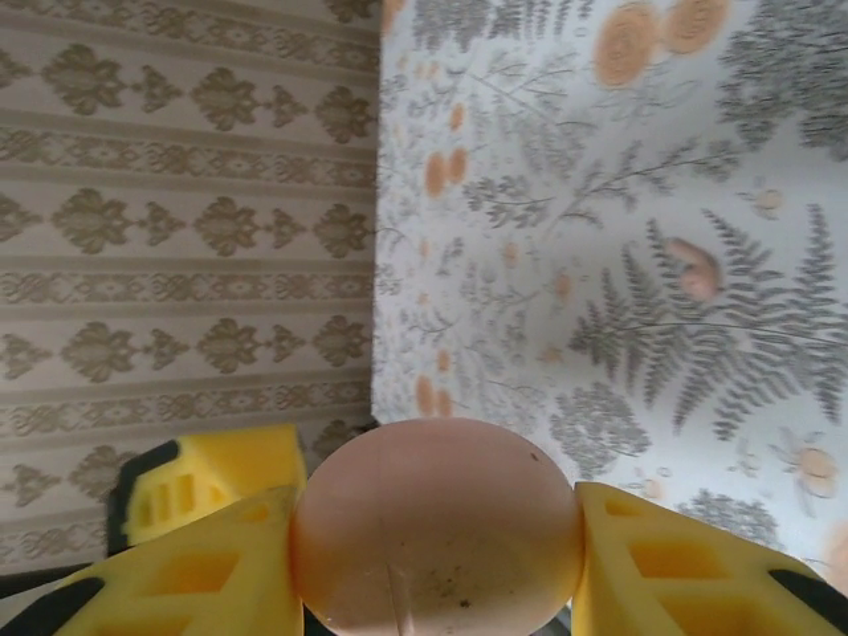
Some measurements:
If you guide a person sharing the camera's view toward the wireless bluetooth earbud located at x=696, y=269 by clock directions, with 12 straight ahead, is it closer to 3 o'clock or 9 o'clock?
3 o'clock
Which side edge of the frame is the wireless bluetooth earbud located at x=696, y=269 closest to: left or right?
Right
